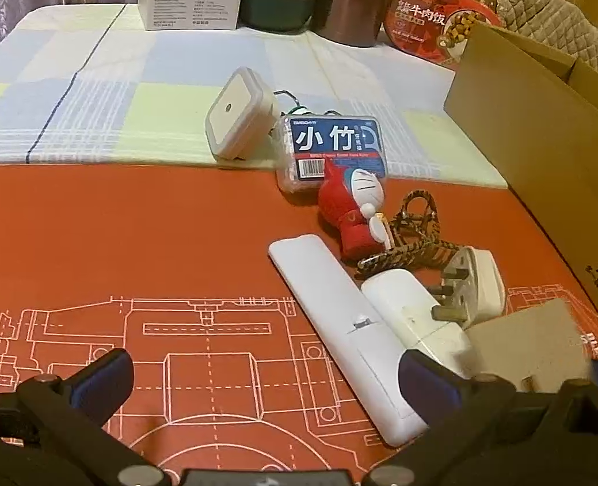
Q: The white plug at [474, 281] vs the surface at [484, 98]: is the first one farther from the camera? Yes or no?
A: No.
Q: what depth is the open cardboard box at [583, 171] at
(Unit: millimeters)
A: 316 mm.
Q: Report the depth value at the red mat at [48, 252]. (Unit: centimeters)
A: 24 cm.
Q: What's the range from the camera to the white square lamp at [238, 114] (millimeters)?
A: 311 mm.
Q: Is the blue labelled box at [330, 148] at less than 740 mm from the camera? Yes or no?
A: Yes.
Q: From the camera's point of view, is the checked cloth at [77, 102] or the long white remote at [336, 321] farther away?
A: The checked cloth.
